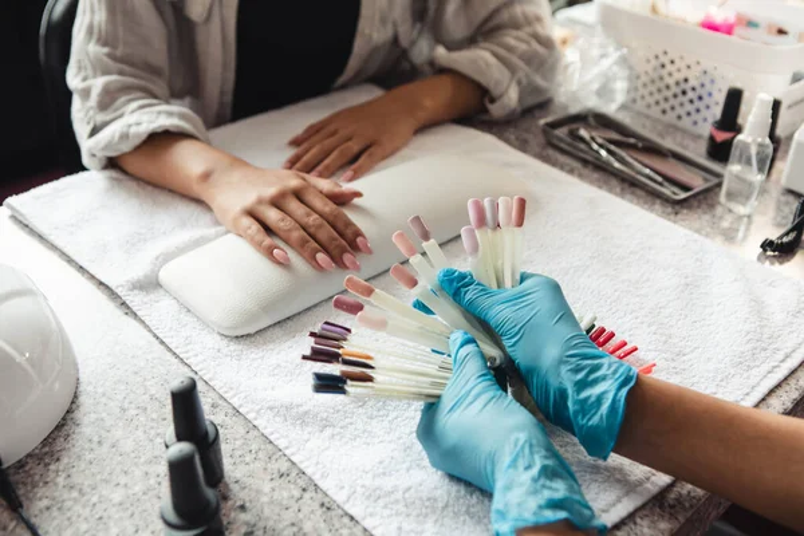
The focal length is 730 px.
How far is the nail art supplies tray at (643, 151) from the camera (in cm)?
98.1
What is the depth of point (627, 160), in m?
0.968
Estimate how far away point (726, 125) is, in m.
0.978
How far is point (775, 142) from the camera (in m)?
0.957
